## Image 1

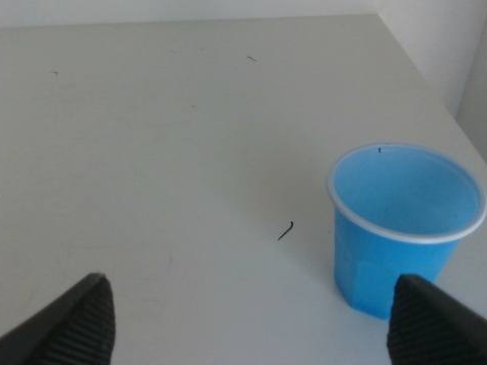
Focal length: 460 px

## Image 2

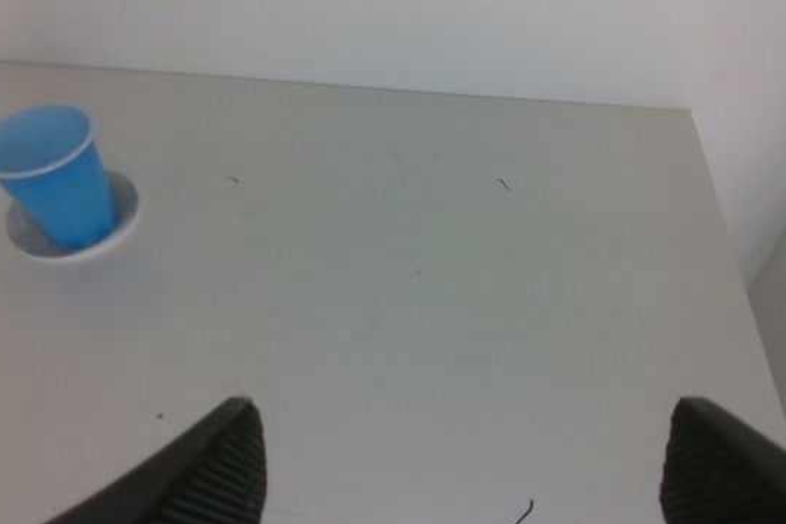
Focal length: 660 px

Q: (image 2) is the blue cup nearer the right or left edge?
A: left
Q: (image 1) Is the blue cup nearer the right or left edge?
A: right
